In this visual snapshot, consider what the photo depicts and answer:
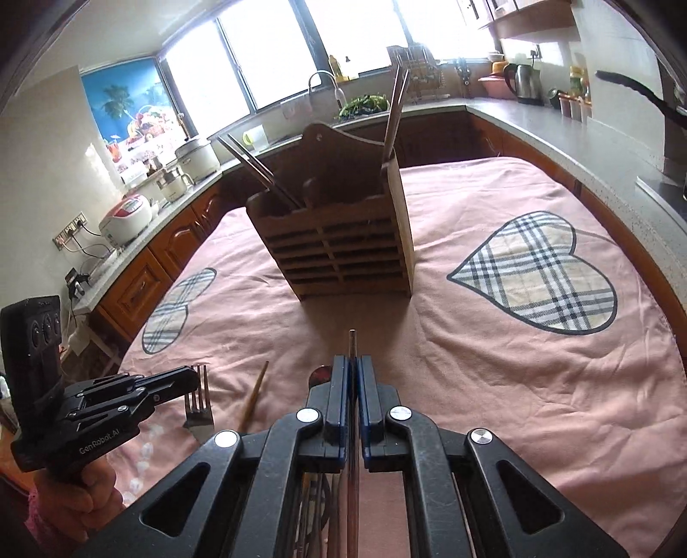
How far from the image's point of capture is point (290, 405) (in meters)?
0.222

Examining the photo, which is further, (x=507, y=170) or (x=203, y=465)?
(x=507, y=170)

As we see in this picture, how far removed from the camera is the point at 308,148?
247mm

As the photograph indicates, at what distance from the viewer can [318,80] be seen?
136.6 centimetres

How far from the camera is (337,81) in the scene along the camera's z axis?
1337mm

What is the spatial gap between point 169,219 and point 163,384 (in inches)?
48.97

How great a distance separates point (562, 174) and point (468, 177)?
8.44 inches

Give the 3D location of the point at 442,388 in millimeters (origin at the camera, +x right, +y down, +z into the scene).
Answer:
(75, 75, 193)

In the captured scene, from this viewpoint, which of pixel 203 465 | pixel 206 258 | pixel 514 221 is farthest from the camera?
pixel 206 258

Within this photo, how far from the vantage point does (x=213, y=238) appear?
1.963 feet

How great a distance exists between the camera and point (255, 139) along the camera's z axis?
4.961 feet

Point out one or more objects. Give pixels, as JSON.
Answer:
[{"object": "rice cooker", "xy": [127, 215]}]

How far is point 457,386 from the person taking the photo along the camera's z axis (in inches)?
7.46

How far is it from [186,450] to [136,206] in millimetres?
1345

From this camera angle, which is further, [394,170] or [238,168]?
[238,168]

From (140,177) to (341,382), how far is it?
6.725ft

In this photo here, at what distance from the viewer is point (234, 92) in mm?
1584

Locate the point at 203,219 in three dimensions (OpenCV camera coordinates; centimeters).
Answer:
(-80.8, -41.5, 126.7)
